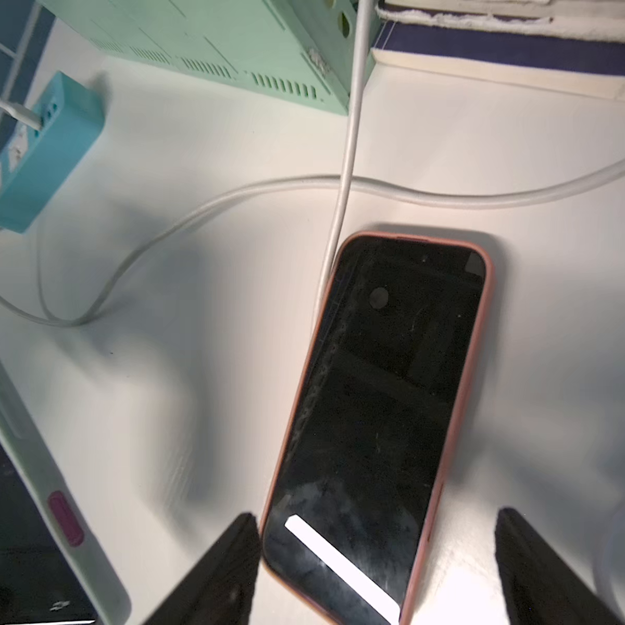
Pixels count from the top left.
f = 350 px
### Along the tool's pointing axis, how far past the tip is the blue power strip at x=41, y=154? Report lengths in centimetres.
28

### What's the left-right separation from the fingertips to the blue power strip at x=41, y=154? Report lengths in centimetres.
left by 29

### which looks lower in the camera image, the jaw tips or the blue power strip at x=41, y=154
the jaw tips

